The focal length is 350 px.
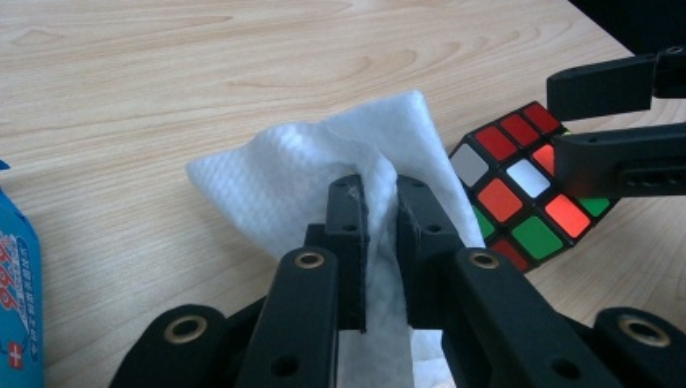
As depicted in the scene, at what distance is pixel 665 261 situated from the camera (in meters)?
0.21

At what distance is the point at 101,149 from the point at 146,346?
0.444 ft

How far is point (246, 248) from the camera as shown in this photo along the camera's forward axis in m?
0.15

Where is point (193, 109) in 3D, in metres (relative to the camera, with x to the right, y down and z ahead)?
(-0.077, -0.044, 0.180)

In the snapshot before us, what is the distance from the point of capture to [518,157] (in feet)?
0.45

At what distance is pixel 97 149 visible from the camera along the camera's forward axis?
15.5 centimetres

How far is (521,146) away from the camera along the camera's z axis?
14.1cm

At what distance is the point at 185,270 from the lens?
0.14 metres

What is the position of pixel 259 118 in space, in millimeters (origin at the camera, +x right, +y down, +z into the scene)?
(-45, -41, 188)

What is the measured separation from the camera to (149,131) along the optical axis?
16.6cm

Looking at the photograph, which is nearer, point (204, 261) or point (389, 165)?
point (389, 165)

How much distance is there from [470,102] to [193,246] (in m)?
0.20

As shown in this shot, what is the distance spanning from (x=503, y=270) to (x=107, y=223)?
144 millimetres

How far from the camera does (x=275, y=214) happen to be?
0.10 m

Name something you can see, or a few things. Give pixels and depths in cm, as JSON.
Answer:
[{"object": "white wipe", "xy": [324, 170], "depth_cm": 9.5}, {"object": "cube", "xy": [518, 201], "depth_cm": 12.9}]

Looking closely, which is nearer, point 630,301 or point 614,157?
point 614,157

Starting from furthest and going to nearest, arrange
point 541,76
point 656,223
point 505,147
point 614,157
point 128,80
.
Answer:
1. point 541,76
2. point 656,223
3. point 128,80
4. point 505,147
5. point 614,157

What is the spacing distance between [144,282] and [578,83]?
0.659ft
